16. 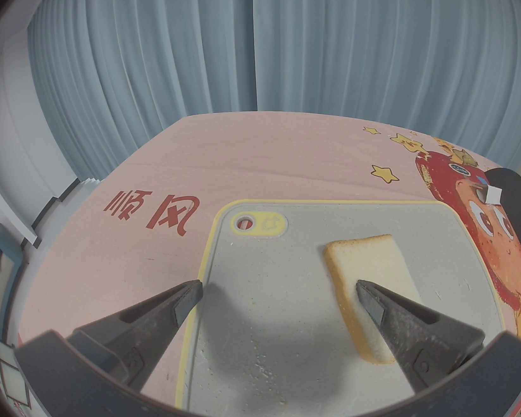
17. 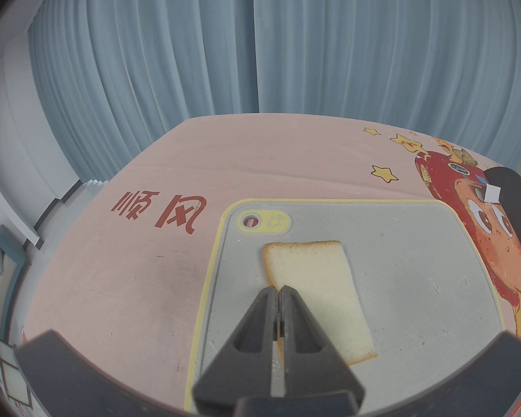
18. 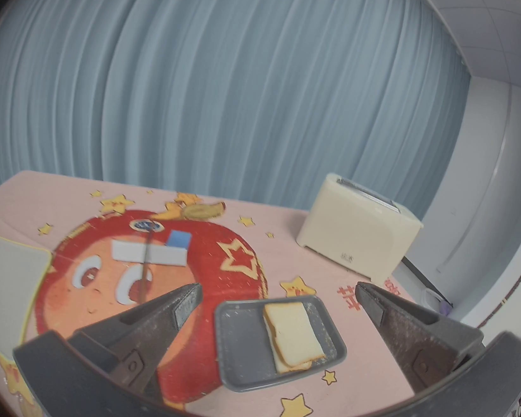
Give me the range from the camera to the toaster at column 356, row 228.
~289 mm
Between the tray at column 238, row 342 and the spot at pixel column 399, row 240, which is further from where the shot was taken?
the spot at pixel column 399, row 240
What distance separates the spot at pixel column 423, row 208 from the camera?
~1490 mm
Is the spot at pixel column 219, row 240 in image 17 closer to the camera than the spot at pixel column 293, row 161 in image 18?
yes
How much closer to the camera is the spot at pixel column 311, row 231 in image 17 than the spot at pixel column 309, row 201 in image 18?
1036 mm
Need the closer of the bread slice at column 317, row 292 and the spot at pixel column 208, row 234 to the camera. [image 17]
the bread slice at column 317, row 292
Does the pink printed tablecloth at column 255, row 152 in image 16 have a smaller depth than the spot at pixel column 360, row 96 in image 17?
yes
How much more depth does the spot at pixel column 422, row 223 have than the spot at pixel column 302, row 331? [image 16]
~37 mm
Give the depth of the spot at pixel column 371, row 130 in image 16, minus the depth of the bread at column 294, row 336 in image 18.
112 mm
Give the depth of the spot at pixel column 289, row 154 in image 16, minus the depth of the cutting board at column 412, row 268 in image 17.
122 mm
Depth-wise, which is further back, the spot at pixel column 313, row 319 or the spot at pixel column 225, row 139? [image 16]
the spot at pixel column 225, row 139
